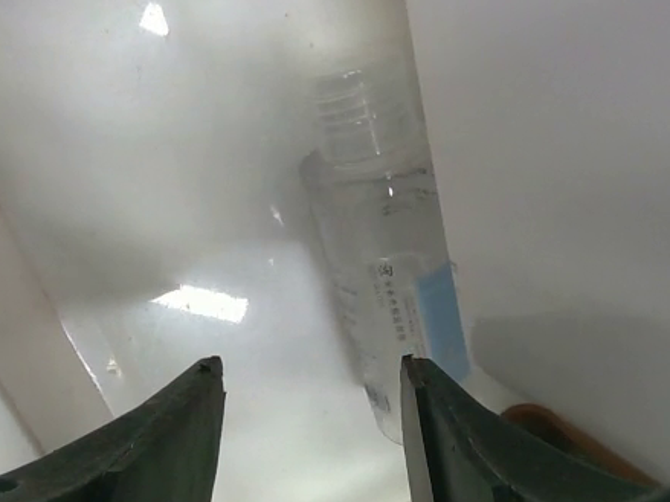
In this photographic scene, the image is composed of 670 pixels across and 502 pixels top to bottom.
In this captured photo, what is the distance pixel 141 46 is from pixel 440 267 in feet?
0.317

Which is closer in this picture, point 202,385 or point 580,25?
point 580,25

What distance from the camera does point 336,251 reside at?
7.24 inches

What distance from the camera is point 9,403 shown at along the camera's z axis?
102 millimetres

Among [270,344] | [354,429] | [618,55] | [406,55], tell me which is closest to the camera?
[618,55]

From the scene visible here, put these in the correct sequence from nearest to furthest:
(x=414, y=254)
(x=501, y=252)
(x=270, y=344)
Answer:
(x=501, y=252) → (x=414, y=254) → (x=270, y=344)

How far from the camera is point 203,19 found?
16.0 cm

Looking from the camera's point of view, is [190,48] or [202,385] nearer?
[202,385]

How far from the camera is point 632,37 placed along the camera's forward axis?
0.215ft

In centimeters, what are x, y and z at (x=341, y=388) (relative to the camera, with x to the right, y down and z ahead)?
(0.2, 5.2, 22.2)

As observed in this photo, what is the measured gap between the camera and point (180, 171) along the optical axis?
17.4 cm

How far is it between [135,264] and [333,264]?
6.2 cm

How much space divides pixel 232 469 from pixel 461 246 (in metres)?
0.142

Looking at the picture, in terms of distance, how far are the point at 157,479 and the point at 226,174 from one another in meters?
0.104

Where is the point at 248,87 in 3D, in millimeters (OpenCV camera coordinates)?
(-24, -45, 169)

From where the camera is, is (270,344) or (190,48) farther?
(270,344)

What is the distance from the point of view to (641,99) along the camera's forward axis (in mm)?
67

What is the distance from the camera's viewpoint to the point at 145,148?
16.9 cm

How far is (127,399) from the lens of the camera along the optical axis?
19.1cm

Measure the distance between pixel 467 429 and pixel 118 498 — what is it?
0.053 m

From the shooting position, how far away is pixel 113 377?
18.7 centimetres

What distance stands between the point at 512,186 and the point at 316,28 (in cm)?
9.5

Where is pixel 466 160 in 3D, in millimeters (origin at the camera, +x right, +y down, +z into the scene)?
(23, -16, 106)
